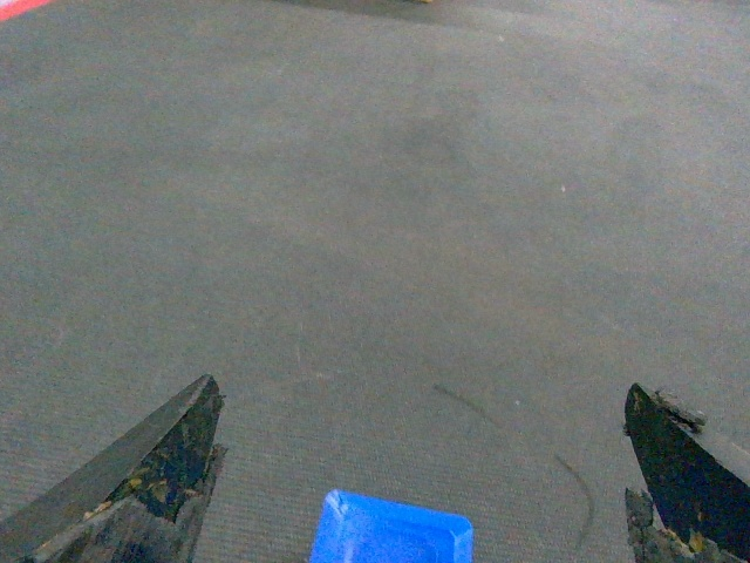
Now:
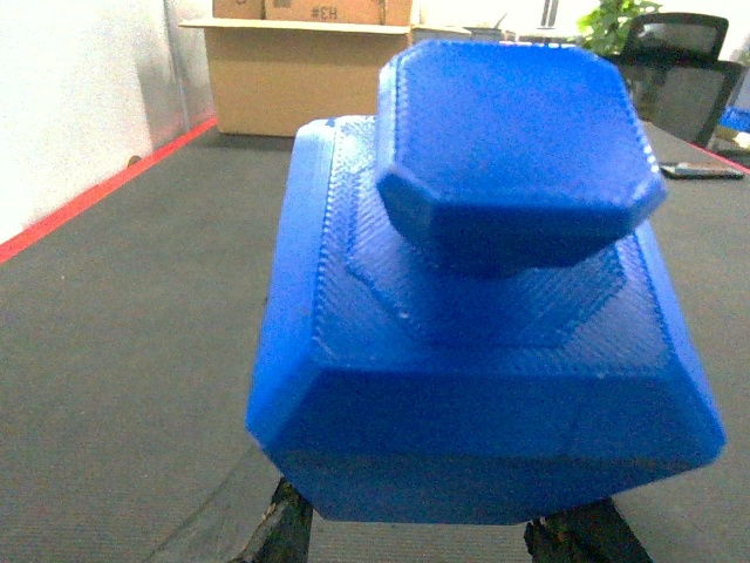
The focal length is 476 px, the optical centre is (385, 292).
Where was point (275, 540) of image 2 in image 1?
on the gripper
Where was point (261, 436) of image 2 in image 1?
moved
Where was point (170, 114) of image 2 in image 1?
out of view
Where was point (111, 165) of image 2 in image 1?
out of view
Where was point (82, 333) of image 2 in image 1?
out of view
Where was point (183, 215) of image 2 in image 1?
[66, 84]
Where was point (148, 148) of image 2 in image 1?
out of view
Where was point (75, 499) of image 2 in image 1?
out of view
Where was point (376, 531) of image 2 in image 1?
out of view
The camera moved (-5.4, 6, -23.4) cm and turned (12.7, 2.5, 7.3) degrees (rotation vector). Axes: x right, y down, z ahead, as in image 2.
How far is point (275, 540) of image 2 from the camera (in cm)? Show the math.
Same point in image 1: it moves with the camera, so can't triangulate
Estimated depth ≈ 6.6 cm
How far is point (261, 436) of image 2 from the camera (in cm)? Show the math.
Same point in image 1: it moved, so can't triangulate
Estimated depth ≈ 6.2 cm
